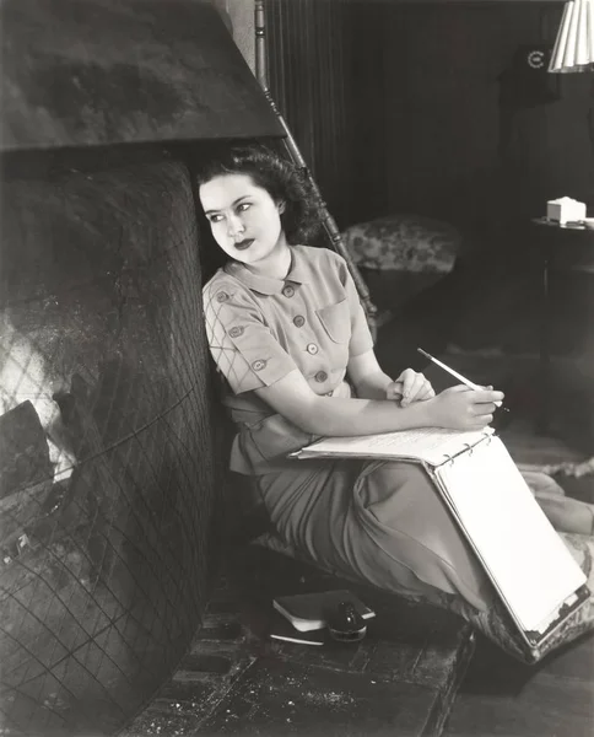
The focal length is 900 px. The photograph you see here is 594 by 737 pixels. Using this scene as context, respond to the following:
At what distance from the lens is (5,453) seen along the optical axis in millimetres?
1270

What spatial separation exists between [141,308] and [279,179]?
0.46m

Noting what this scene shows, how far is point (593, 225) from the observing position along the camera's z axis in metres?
3.26

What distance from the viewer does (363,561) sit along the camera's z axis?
72.1 inches

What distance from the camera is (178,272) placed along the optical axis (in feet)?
5.39

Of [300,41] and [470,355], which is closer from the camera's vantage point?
[300,41]

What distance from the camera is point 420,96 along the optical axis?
142 inches

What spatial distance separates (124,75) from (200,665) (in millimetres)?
1065

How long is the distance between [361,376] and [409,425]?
0.25 m

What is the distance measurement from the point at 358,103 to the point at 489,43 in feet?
2.10

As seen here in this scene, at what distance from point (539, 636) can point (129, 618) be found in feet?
2.64

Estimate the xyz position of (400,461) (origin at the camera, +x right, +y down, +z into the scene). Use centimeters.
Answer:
(20, 17, 169)

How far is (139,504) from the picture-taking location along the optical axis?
5.04ft

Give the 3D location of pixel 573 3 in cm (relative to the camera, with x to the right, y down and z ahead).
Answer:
(103, -136, 334)

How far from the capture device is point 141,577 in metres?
1.56

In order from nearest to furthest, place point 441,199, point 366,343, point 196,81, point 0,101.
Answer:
point 0,101, point 196,81, point 366,343, point 441,199

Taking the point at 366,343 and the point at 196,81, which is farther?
the point at 366,343

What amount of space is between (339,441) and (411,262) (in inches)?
65.1

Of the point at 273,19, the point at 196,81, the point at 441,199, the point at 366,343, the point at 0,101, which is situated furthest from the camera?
the point at 441,199

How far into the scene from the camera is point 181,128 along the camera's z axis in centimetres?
151

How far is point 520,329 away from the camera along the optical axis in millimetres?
3811

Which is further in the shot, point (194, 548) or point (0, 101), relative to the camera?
point (194, 548)

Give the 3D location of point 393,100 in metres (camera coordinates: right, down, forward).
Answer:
(0.39, -1.08, 3.61)
